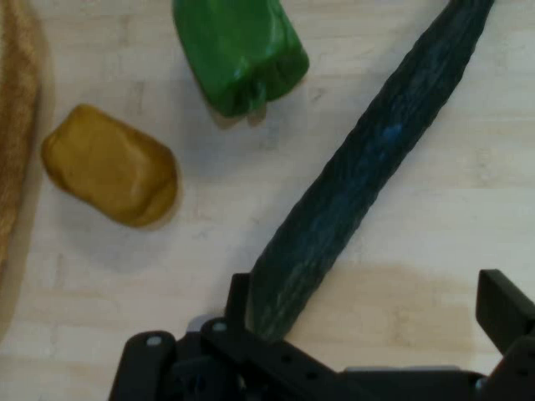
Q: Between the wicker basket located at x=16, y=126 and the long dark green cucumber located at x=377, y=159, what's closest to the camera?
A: the long dark green cucumber
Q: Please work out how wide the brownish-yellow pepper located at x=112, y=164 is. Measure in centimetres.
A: 5.5 cm
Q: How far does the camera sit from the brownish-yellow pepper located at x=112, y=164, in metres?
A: 0.307 m
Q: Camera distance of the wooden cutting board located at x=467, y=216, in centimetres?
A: 31.4 cm
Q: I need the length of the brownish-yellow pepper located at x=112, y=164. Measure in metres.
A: 0.088 m
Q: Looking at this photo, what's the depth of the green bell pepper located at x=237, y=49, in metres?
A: 0.281 m
